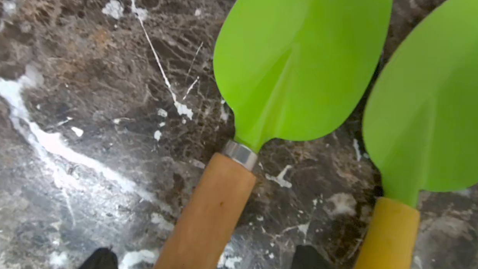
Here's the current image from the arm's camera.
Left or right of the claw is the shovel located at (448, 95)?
Right
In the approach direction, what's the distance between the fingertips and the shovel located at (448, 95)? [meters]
Around 0.057 meters
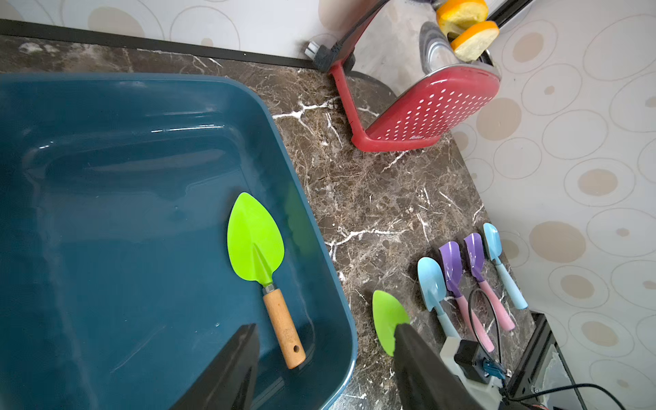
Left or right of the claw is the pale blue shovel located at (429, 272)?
Right
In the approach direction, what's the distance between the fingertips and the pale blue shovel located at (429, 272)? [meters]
Around 0.272 meters
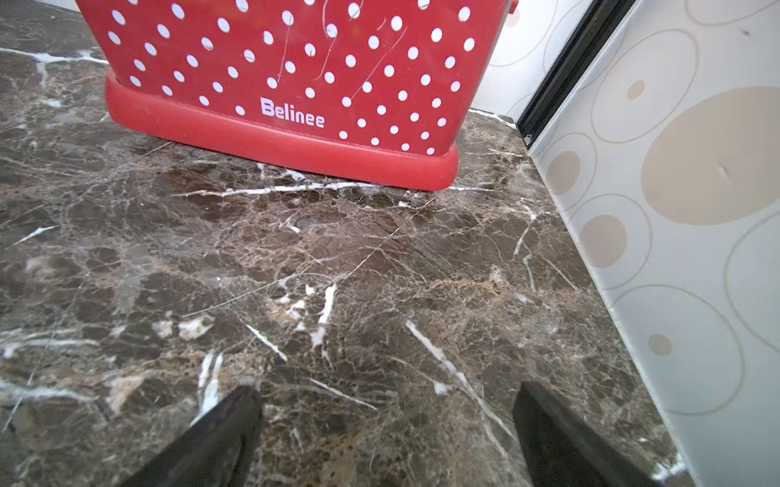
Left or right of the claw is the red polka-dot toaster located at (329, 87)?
Left
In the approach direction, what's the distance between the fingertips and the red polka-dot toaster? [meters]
Around 0.140 meters
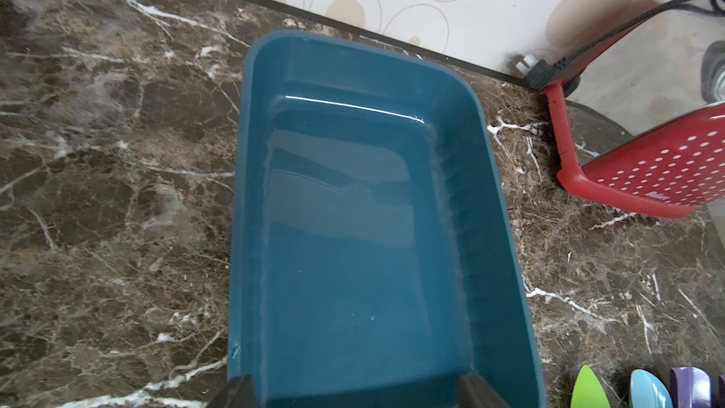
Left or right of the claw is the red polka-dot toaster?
Right
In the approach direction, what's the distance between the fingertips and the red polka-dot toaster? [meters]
Around 0.275 meters
